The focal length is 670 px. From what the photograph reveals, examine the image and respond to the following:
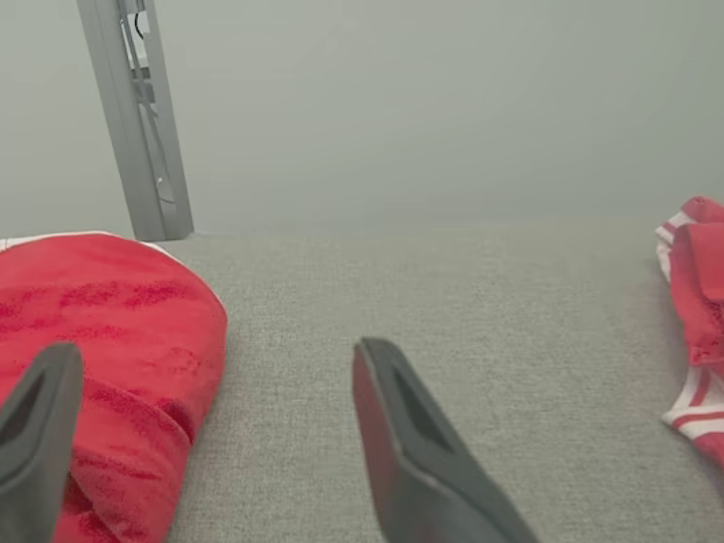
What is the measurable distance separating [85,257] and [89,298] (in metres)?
0.026

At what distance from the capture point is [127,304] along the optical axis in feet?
0.884

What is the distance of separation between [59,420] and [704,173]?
0.758 m

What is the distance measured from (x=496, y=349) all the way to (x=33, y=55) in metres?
0.582

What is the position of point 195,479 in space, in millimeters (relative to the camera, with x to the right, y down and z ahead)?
(-61, 77, 240)

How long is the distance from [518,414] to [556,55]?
496 millimetres

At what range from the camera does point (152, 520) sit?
19.9 cm

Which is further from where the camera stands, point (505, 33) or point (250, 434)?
point (505, 33)

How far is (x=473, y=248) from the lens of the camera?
1.377ft

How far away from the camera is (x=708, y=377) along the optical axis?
0.292m

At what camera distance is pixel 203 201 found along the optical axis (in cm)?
75.0

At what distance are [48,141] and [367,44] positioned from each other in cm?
35.3

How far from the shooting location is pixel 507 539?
76 mm

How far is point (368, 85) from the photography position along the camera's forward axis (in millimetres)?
694

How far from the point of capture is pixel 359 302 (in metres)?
0.359

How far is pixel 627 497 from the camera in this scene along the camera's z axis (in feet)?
0.784

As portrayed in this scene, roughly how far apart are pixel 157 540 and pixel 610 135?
25.09 inches

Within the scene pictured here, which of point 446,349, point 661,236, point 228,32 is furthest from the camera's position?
point 228,32

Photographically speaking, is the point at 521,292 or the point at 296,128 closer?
the point at 521,292

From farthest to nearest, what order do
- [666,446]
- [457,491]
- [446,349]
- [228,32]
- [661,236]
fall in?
[228,32] > [661,236] > [446,349] > [666,446] > [457,491]

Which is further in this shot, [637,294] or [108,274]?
[637,294]

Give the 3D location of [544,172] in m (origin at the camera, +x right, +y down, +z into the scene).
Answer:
(0.177, -0.099, 0.738)

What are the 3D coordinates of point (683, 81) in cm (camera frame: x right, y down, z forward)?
(28.7, -17.3, 69.8)
